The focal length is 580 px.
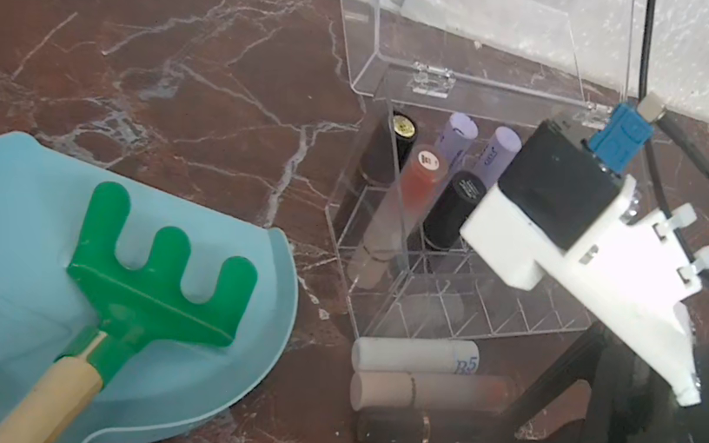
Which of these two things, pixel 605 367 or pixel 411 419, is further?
pixel 411 419

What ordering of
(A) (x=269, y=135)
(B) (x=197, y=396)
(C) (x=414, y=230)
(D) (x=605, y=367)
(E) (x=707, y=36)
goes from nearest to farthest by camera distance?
(D) (x=605, y=367) < (B) (x=197, y=396) < (C) (x=414, y=230) < (A) (x=269, y=135) < (E) (x=707, y=36)

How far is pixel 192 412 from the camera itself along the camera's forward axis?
0.26 m

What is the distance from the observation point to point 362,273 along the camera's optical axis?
1.077ft

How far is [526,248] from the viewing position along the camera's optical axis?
0.18 metres

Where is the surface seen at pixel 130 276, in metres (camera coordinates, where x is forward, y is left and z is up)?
(0.279, 0.093, -0.025)

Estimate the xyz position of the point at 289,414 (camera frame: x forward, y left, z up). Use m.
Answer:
(0.281, 0.030, -0.087)

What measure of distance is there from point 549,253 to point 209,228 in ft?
0.65

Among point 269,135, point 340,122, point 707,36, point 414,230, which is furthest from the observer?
point 707,36

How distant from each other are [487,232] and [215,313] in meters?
0.14

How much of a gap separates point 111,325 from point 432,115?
0.584 feet

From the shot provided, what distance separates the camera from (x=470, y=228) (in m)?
0.19

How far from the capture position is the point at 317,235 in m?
0.35

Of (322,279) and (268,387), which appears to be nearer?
(268,387)

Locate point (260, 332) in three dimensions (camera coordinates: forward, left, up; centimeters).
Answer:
(29.6, 4.3, -5.2)

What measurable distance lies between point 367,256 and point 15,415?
167 mm

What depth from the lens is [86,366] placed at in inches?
9.17

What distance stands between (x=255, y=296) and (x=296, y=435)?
2.73 inches

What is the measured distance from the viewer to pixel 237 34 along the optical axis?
42.1 cm

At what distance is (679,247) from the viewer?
0.17 meters

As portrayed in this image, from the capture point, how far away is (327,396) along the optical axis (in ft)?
0.96

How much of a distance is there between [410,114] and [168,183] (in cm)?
12.9

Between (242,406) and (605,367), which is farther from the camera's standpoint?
(242,406)
